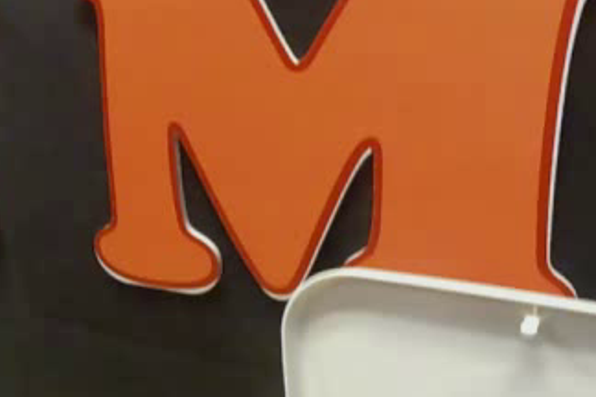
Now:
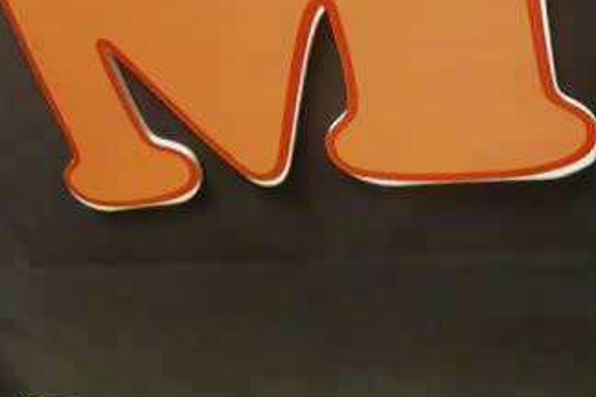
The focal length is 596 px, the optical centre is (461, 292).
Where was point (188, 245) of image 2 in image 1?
[184, 334]
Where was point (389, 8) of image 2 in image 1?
[424, 164]
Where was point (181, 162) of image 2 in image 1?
[205, 257]
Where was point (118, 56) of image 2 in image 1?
[184, 142]
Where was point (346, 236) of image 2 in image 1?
hidden
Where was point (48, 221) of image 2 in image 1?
[62, 274]
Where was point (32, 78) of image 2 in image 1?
[98, 137]
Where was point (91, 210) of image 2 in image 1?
[107, 276]
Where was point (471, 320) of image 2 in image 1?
out of view
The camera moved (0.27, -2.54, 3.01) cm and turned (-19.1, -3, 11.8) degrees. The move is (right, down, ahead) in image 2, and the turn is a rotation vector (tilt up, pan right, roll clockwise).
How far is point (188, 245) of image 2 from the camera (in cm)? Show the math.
Match in image 1: (184, 334)
Lens distortion: too large to triangulate
Depth ≈ 37.6 cm
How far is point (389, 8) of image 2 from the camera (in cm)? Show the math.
Match in image 1: (424, 164)
Lens distortion: too large to triangulate
Depth ≈ 23.5 cm
